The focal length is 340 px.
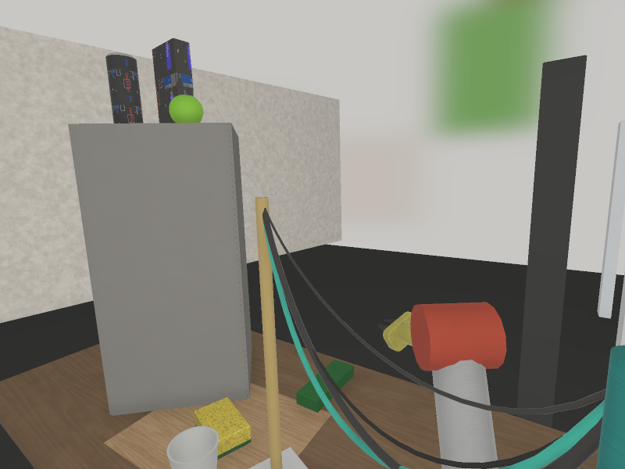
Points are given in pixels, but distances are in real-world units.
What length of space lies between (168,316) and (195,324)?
0.06m

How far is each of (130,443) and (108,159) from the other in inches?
20.87

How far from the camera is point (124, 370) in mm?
705

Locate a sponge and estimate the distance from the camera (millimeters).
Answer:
(225, 425), 629 millimeters

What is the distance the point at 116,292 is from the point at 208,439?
0.33 m

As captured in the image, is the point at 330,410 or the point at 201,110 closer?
the point at 330,410

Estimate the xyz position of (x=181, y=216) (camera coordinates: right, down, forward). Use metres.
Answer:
(-0.257, -0.035, 0.674)

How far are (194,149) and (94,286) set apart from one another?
331mm

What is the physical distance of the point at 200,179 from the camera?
668mm

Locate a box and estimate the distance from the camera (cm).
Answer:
(171, 74), 74.4 cm

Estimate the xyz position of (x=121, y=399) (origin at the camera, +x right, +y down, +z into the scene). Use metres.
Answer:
(-0.398, 0.343, 0.713)

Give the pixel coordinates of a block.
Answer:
(309, 393)

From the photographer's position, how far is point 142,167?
649 millimetres

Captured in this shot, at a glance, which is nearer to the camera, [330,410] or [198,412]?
[330,410]

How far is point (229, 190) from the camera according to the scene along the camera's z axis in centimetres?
68.0

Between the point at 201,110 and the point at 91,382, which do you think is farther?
the point at 91,382

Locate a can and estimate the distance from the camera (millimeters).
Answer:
(124, 88), 654 millimeters

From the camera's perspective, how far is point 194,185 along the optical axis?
2.192 feet

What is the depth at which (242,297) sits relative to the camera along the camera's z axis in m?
0.72

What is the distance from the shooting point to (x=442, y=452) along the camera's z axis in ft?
1.27

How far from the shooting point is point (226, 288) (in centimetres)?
71.0
